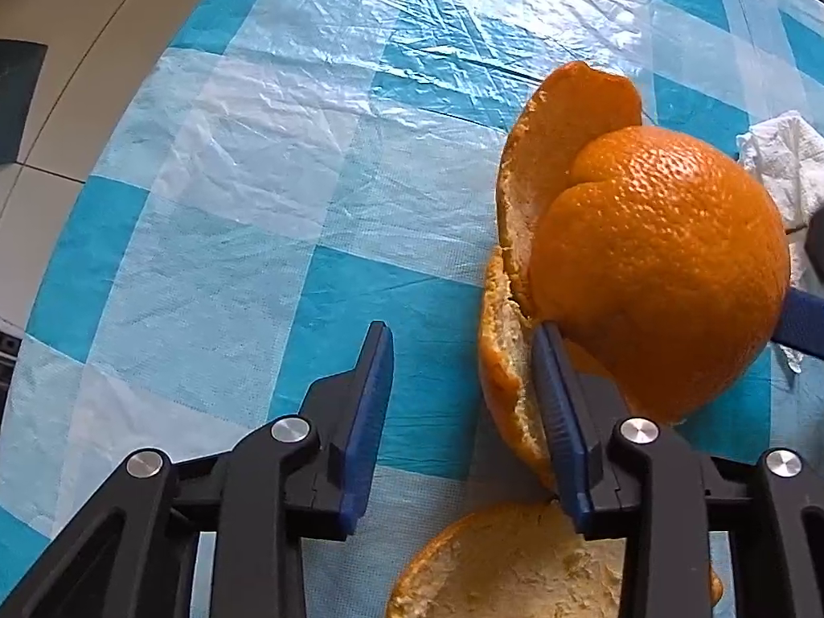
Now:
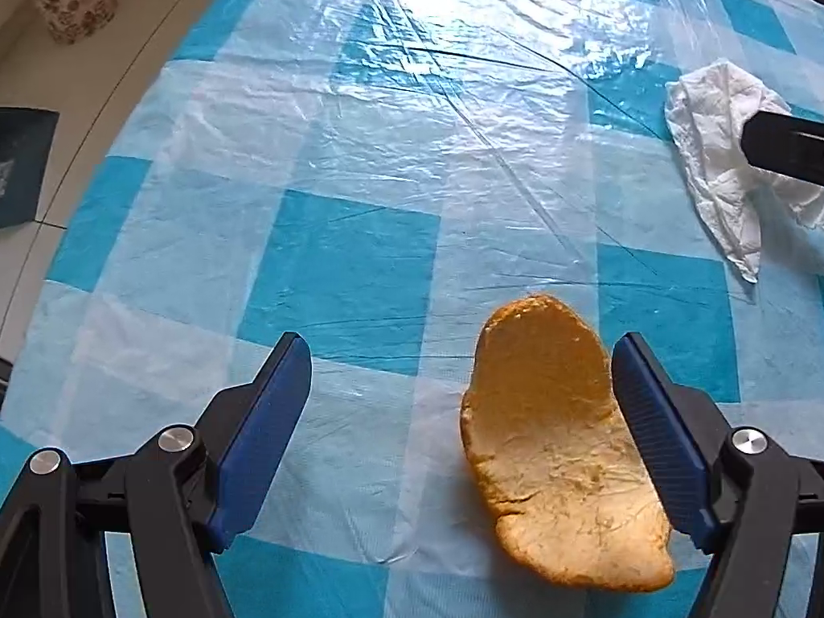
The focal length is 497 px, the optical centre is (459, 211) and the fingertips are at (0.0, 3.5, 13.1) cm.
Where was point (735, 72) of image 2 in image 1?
[806, 131]
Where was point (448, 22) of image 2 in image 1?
[509, 28]
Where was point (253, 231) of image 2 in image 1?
[277, 299]
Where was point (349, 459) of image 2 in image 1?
[394, 566]
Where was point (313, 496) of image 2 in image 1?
[357, 601]
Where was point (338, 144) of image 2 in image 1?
[379, 187]
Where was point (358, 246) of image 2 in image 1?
[406, 327]
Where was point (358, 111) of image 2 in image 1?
[404, 143]
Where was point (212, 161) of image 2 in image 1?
[223, 198]
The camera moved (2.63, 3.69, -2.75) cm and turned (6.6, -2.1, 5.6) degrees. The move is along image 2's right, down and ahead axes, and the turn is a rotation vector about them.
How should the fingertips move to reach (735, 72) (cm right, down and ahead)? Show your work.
Same point in image 1: (806, 131)
Lens distortion: too large to triangulate
Depth ≈ 20.1 cm
Right of the camera ≈ 12.9 cm
Down from the camera ≈ -6.5 cm
Offset = (right, down, depth) - fingertips = (12.9, -6.5, 20.1) - (0.0, 3.5, 13.1) = (12.9, -10.0, 7.0) cm
Between the fingers? no
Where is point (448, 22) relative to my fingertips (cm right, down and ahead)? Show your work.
Same point in image 1: (509, 28)
Lens distortion: small
Corrected for the turn = (509, 28) rotated by (-6.6, 2.1, -5.6) degrees = (511, 85)
Disparity in x = 511 - 448 = 63 px
Pixels from centre = 511 - 459 = 52 px
Depth = (focal length × move right - pixels from centre × move ahead) / disparity = (497 × 2.63 - 52 × (-2.75)) / 63 = (1307.11 - (-143)) / 63 = 1450.11 / 63 = 23.0 cm
Right of the camera ≈ -0.5 cm
Down from the camera ≈ -9.2 cm
Offset = (right, down, depth) - fingertips = (-0.5, -9.2, 23.0) - (0.0, 3.5, 13.1) = (-0.5, -12.7, 9.9) cm
Between the fingers? no
